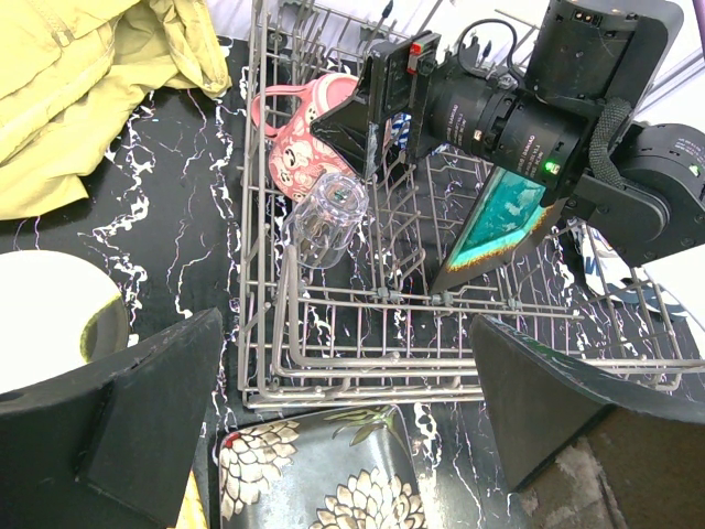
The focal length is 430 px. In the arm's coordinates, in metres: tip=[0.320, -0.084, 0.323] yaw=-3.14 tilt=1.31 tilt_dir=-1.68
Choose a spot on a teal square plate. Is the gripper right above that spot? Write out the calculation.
Teal square plate: pixel (501, 220)
Where the gripper would land: (228, 410)
Error right in the image ≈ 0.263 m
Error up in the image ≈ 0.208 m
Image right, in the arm's axes = (cos(yaw), sin(yaw)) = (cos(-3.14), sin(-3.14)) = (-1.000, -0.002)
Image up, in the arm's axes = (-sin(yaw), cos(yaw)) = (0.002, -1.000)
Move = error right × image right + error up × image up = 0.263 × (-1.000, -0.002) + 0.208 × (0.002, -1.000) = (-0.263, -0.209) m
New position = tip + move = (0.320, -0.084) + (-0.263, -0.209) = (0.057, -0.293) m
Length of the move = √((-0.263)² + (-0.209)²) = 0.336 m
Lined up (within 0.02 m)? 0.336 ≥ 0.02, so no
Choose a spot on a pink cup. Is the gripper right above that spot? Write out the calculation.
Pink cup: pixel (292, 149)
Where the gripper would land: (228, 410)
Error right in the image ≈ 0.016 m
Error up in the image ≈ 0.231 m
Image right, in the arm's axes = (cos(yaw), sin(yaw)) = (cos(-3.14), sin(-3.14)) = (-1.000, -0.002)
Image up, in the arm's axes = (-sin(yaw), cos(yaw)) = (0.002, -1.000)
Move = error right × image right + error up × image up = 0.016 × (-1.000, -0.002) + 0.231 × (0.002, -1.000) = (-0.016, -0.231) m
New position = tip + move = (0.320, -0.084) + (-0.016, -0.231) = (0.304, -0.315) m
Length of the move = √((-0.016)² + (-0.231)²) = 0.232 m
Lined up (within 0.02 m)? 0.232 ≥ 0.02, so no
